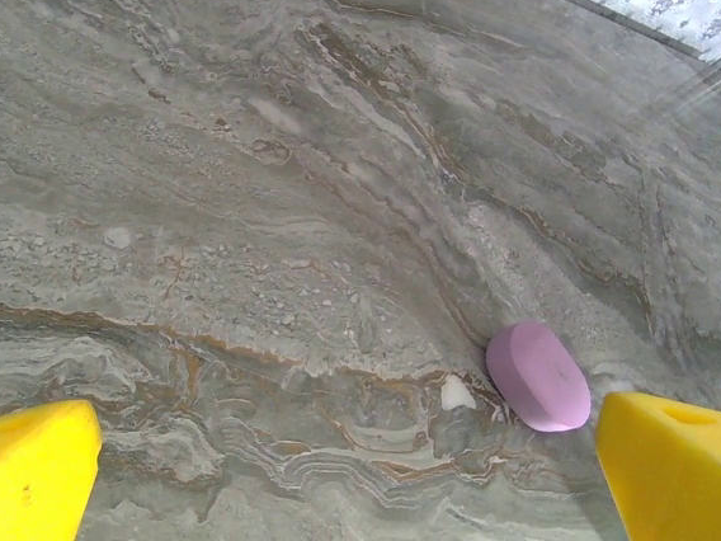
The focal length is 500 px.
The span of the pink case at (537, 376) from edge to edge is two inches.
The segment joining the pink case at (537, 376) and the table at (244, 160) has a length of seven inches.
